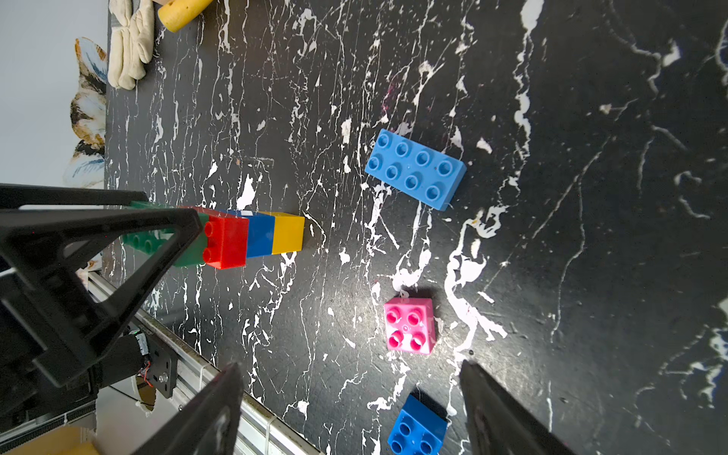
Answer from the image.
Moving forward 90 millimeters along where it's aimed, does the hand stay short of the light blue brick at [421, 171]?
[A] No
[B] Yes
[B] Yes
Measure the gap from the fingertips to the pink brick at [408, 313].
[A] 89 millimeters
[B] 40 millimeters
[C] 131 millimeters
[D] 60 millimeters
[A] 89 millimeters
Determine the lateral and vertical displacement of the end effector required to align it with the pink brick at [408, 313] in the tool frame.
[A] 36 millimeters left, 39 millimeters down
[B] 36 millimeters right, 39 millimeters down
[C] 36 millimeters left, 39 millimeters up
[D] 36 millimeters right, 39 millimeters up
[B] 36 millimeters right, 39 millimeters down
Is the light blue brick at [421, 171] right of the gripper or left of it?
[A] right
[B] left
[A] right
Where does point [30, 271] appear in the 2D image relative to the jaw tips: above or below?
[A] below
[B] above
[B] above
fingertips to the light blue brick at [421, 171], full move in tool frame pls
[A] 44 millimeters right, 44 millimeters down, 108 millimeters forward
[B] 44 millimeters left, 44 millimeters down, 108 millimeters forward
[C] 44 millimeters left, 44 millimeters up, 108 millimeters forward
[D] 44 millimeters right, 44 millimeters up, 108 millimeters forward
[D] 44 millimeters right, 44 millimeters up, 108 millimeters forward
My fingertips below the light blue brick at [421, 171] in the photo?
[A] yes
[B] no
[A] yes
